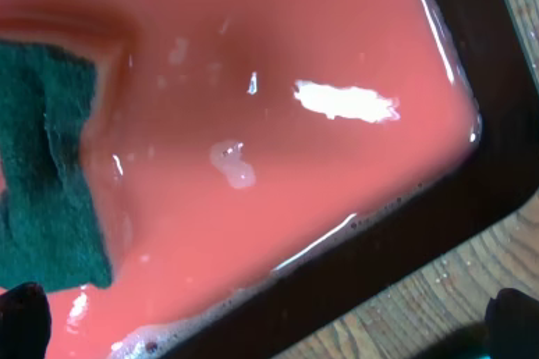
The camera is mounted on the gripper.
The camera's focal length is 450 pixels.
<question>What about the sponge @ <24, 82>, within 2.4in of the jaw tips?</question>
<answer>no</answer>
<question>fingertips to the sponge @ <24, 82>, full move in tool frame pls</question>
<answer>2.9in left / 1.2in up / 2.4in forward</answer>
